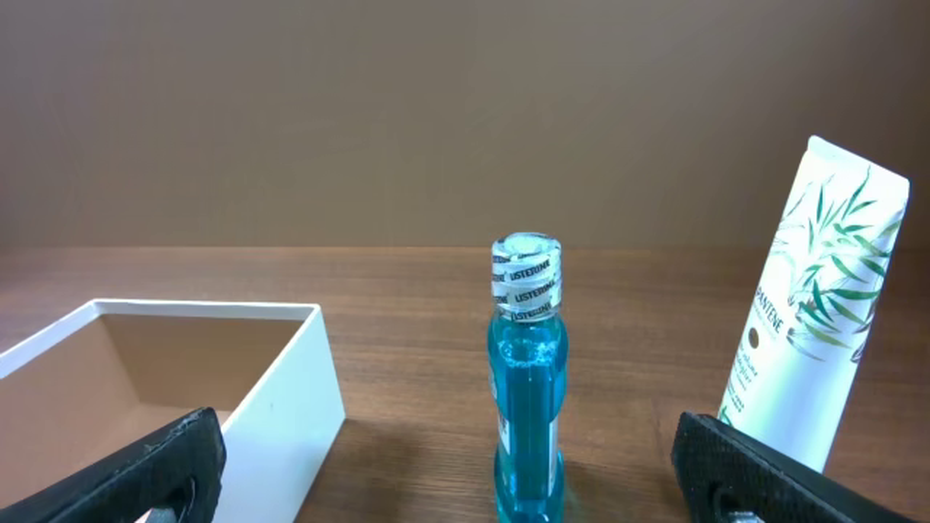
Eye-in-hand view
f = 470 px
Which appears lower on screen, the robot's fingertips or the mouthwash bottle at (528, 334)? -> the robot's fingertips
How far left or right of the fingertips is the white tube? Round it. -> right: 13 centimetres
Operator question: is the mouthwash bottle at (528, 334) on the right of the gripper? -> yes
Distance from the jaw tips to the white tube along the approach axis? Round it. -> 8 centimetres
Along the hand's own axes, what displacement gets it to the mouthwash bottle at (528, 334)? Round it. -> right: 3 centimetres; down: 4 centimetres; forward: 9 centimetres
